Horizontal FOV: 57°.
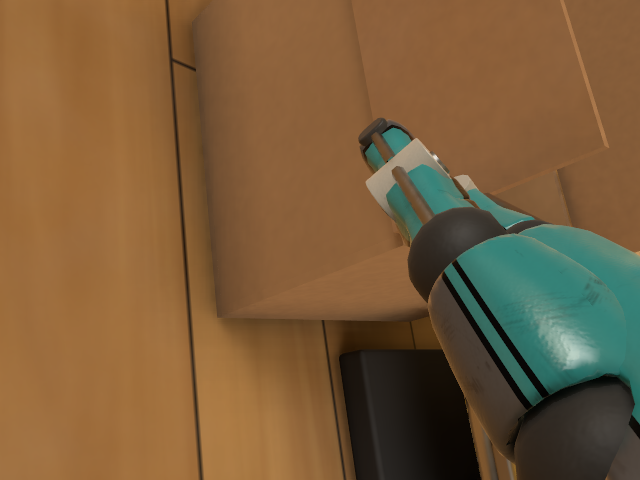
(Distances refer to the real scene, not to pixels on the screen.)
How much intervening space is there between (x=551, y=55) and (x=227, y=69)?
0.168 m

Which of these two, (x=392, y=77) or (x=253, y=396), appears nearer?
(x=392, y=77)

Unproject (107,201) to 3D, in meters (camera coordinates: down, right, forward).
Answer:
(-0.016, -0.087, 0.244)

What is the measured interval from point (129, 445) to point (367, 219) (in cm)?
12.1

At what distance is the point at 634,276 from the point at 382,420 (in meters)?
0.260

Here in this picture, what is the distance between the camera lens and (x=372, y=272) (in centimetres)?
22.7

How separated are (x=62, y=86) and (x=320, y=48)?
0.107 m

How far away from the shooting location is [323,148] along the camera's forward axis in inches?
9.04

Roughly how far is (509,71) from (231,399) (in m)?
0.177

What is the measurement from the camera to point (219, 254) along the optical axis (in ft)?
0.899

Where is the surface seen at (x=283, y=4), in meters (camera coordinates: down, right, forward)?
(-0.102, -0.016, 0.259)

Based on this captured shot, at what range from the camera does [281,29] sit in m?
0.258

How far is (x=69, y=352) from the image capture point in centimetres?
21.3

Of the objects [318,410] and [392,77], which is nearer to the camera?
[392,77]

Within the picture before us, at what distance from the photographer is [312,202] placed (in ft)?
0.757

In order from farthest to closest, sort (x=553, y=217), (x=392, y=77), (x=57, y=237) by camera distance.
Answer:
(x=553, y=217)
(x=57, y=237)
(x=392, y=77)

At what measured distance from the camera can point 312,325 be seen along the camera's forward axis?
0.318m

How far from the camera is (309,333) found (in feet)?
1.031

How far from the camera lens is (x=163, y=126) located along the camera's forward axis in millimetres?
279

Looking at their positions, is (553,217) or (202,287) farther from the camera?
(553,217)

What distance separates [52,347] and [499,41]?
0.586 ft

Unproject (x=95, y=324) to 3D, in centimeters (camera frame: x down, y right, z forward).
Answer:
(3.2, -8.5, 22.4)

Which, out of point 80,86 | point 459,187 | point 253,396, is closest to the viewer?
point 459,187
